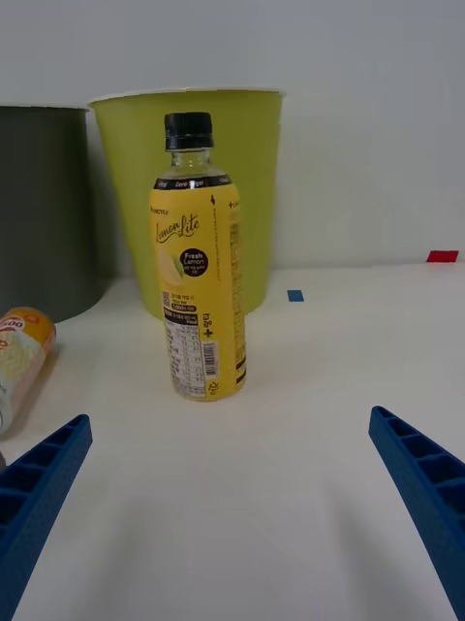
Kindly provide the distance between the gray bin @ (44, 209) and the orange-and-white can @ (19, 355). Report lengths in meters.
0.170 m or so.
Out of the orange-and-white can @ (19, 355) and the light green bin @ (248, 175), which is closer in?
The orange-and-white can is closest.
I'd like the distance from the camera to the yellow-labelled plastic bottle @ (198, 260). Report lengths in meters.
0.249 m from the camera.
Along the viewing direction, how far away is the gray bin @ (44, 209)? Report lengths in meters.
Looks like 0.393 m.
